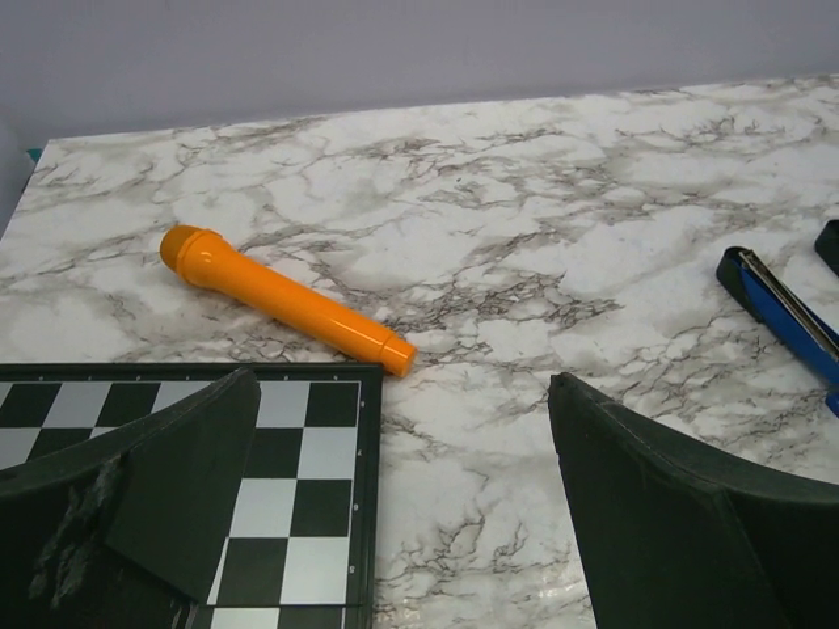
What forward distance along the gripper's axis separates the fingertips from the orange toy microphone located at (193, 252)?
Answer: roughly 0.224 metres
Please estimate the fingertips' distance from the chessboard located at (295, 566).
Answer: roughly 0.200 metres
How far does the hand have to reach forward to get level with the blue stapler located at (743, 275)?
Answer: roughly 0.218 metres
On which side, left or right, of the fingers is the orange toy microphone located at (193, 252)?
Answer: left
How far to the side of the end effector does the blue stapler located at (743, 275) lie?
Answer: right: 0.273 metres
